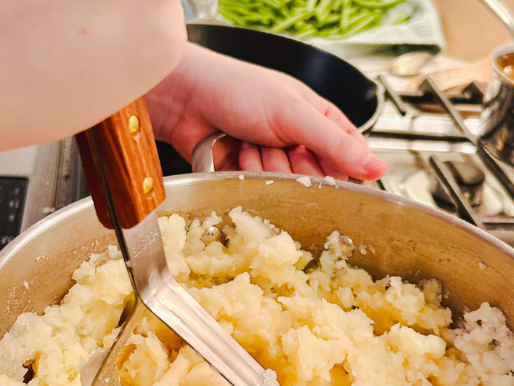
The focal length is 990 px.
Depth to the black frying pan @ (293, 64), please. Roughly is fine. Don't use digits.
seven hundred ninety-eight millimetres
